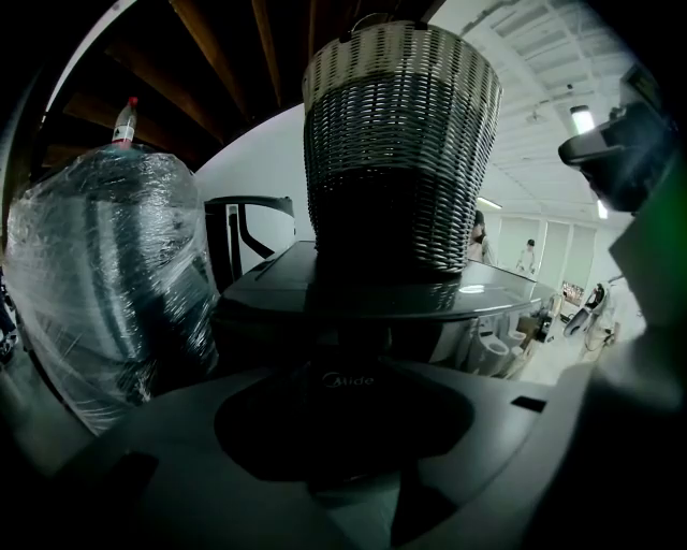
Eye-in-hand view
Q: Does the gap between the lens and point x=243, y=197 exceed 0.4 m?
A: yes
